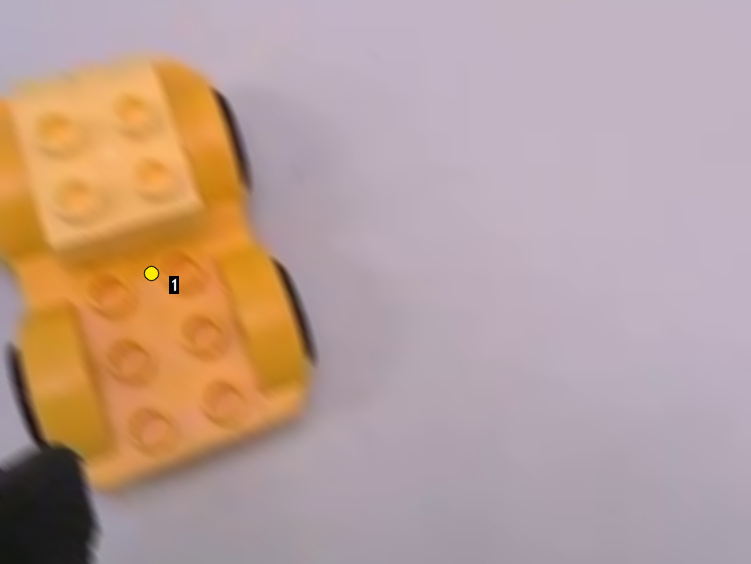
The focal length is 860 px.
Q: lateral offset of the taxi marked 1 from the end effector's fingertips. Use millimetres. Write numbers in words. Left by seventy-nine millimetres.
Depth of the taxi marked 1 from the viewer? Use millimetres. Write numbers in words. One hundred ninety-four millimetres.
